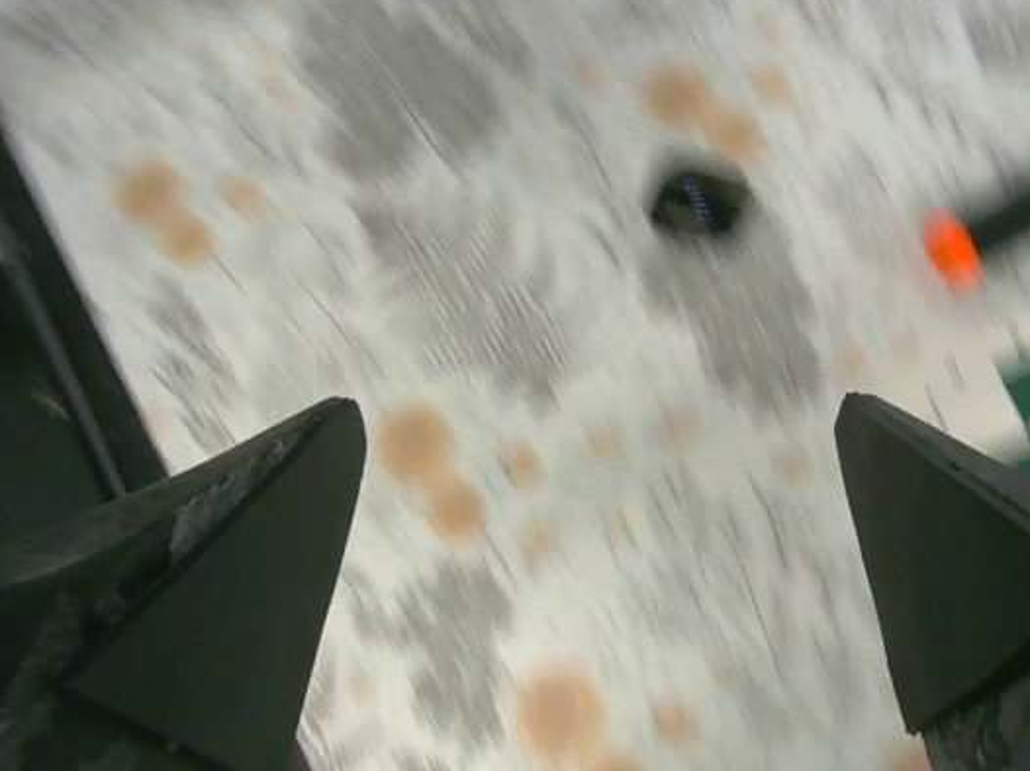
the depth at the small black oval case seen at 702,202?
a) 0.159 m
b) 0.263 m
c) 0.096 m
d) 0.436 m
d
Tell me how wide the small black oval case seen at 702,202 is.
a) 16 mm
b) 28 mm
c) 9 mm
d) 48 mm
d
